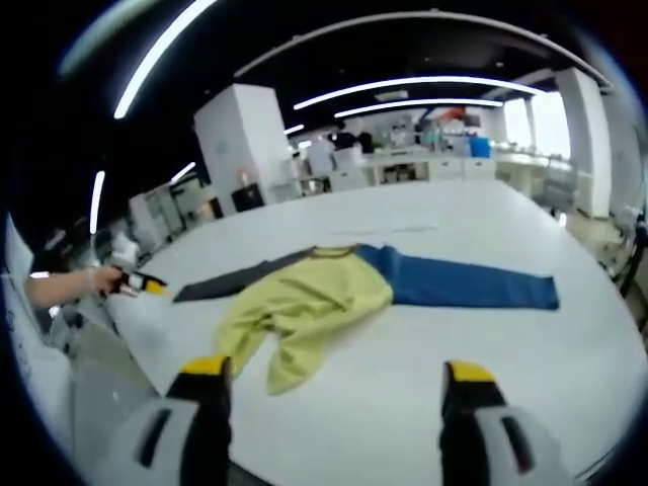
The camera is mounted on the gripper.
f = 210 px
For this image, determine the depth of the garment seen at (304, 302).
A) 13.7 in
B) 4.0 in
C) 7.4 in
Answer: A) 13.7 in
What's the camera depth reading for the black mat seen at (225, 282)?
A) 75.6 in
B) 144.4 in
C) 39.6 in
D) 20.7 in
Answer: D) 20.7 in
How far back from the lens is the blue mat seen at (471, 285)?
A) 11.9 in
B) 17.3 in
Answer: A) 11.9 in
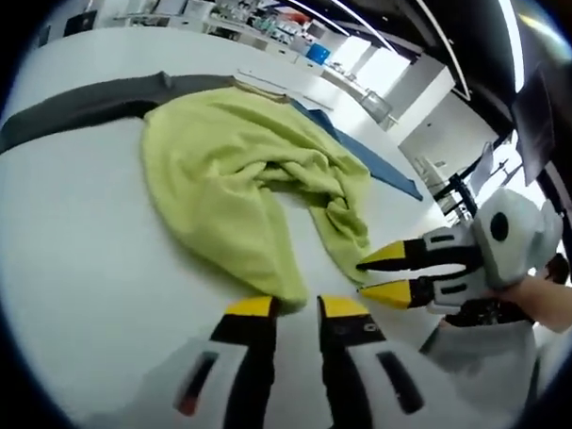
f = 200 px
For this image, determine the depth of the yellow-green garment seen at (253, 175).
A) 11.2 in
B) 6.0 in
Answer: B) 6.0 in
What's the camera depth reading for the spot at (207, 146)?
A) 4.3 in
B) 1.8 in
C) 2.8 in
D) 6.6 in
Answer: D) 6.6 in
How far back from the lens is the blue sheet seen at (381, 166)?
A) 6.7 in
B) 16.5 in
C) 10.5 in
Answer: B) 16.5 in
